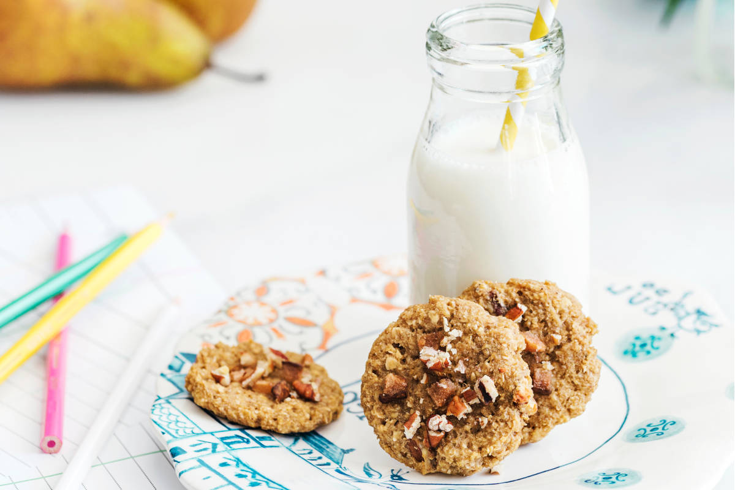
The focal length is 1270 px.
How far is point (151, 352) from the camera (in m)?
0.541
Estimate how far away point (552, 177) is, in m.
0.475
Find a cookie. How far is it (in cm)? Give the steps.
Pixel: (448, 387)
Endpoints: (445, 297), (449, 472)
Size in the image = sqrt((449 - 445)^2 + (472 - 297)^2) = 175 px
Actual size: about 6.1 cm
Depth = focal length * actual size / size in the image = 1270 * 6.1 / 175 = 44.3 cm
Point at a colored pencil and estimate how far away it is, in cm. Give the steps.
Pixel: (56, 369)
Endpoints: (51, 451), (65, 231)
Size in the image = sqrt((65 - 51)^2 + (451 - 231)^2) = 220 px
Actual size: about 9.0 cm
Depth = focal length * actual size / size in the image = 1270 * 9.0 / 220 = 52.0 cm
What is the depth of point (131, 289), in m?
0.593
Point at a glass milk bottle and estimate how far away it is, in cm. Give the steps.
Pixel: (493, 179)
Endpoints: (491, 4), (500, 280)
Size in the image = sqrt((500 - 491)^2 + (280 - 4)^2) = 276 px
Actual size: about 10.5 cm
Depth = focal length * actual size / size in the image = 1270 * 10.5 / 276 = 48.3 cm
